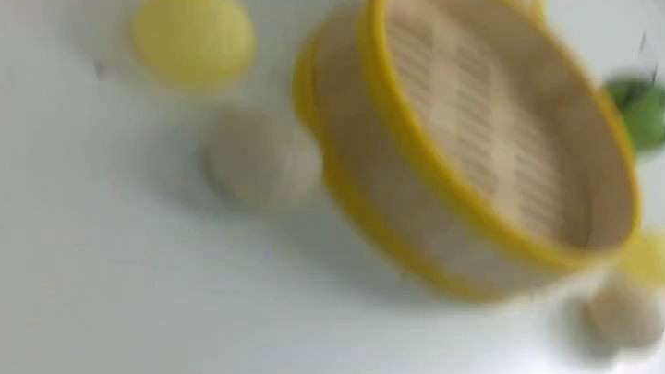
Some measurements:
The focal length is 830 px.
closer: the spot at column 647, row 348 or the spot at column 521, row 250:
the spot at column 521, row 250
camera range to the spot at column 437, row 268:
16.3 inches
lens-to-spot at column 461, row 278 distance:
16.3 inches
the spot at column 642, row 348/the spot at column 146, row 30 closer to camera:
the spot at column 146, row 30
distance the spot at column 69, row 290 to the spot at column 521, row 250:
7.8 inches
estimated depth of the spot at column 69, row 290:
12.4 inches
